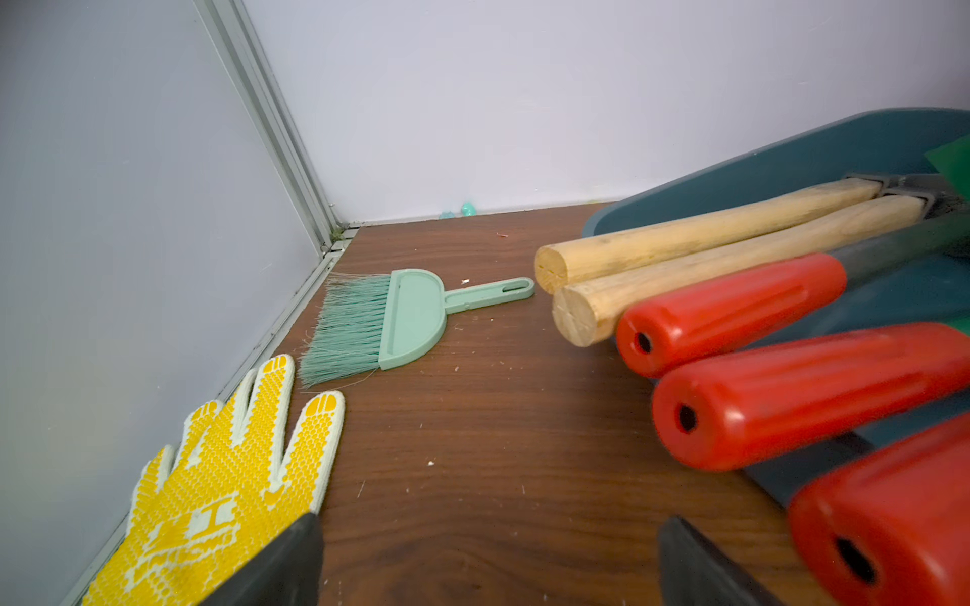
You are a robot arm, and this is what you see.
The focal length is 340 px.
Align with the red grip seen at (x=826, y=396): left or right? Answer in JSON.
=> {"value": "right"}
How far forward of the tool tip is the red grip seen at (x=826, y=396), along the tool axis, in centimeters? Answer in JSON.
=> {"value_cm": 1}
